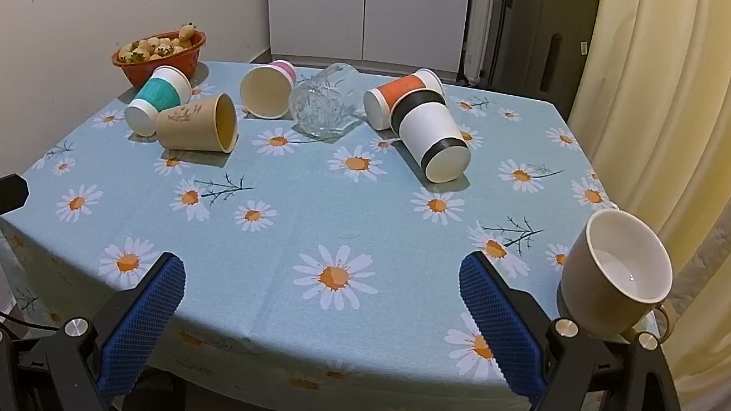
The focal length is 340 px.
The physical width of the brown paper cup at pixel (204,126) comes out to 2.3 inches.
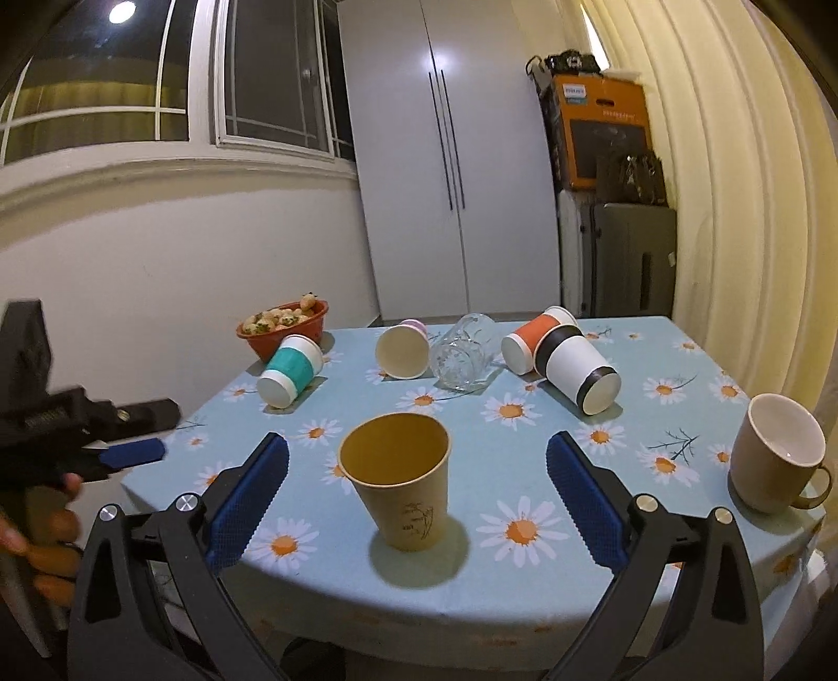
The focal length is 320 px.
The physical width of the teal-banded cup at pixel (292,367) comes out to 2.5 inches.
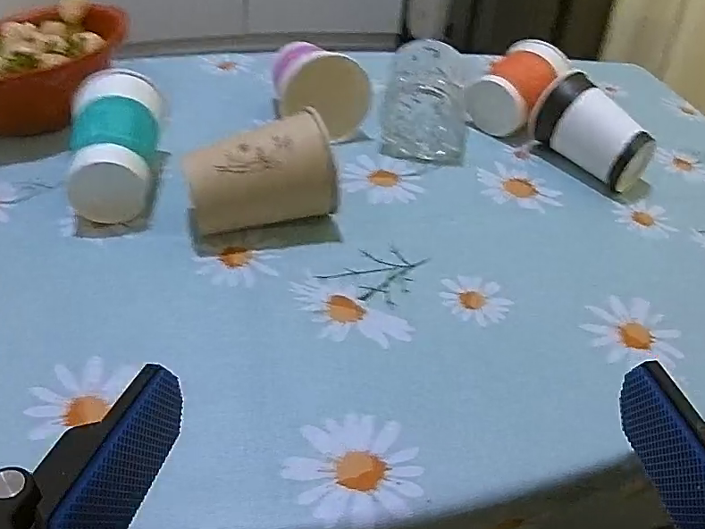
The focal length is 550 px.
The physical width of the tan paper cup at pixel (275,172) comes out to 2.3 inches.
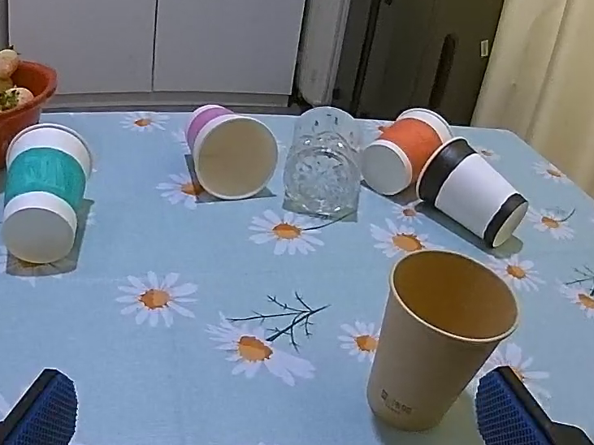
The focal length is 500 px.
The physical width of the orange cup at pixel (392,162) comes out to 2.0 inches.
